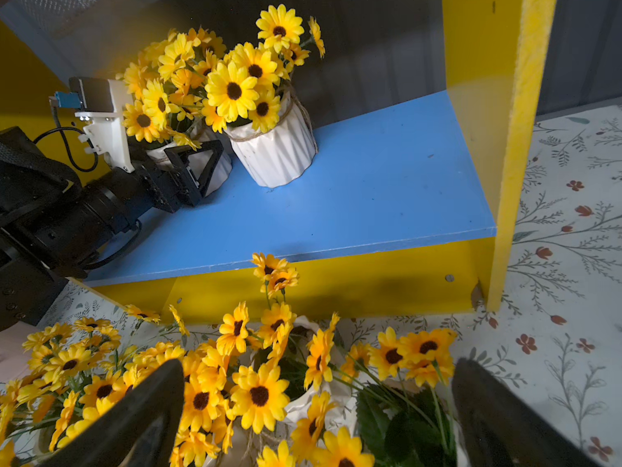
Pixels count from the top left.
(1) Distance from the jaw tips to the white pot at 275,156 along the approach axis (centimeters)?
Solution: ~24.2 centimeters
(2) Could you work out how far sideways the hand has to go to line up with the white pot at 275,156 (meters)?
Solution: 0.055 meters to the left
